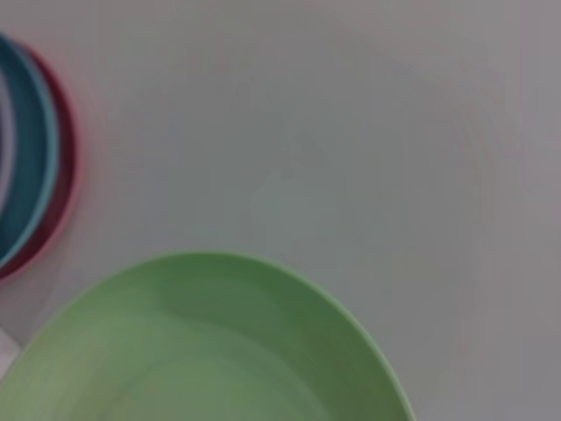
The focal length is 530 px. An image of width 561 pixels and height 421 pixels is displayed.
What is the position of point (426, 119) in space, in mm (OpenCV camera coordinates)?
(86, -57, 329)

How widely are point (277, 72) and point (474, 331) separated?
0.205 metres

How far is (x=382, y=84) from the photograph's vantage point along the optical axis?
336mm

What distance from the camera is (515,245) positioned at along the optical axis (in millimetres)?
316

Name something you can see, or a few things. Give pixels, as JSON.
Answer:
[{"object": "plate", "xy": [202, 352]}]

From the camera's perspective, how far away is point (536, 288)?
313mm

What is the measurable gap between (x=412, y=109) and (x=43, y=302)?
0.289 meters

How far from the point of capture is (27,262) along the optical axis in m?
0.381

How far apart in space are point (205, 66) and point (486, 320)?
0.243 m

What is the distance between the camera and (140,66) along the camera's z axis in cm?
37.4

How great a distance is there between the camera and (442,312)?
1.061 ft

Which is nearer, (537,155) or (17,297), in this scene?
(537,155)

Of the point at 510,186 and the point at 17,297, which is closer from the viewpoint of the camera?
the point at 510,186

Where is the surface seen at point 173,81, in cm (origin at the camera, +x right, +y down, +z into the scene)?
(-7.8, -9.0, 36.8)

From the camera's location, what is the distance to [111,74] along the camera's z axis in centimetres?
37.9

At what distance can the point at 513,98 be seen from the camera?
12.55 inches

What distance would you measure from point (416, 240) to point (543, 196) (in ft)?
0.249
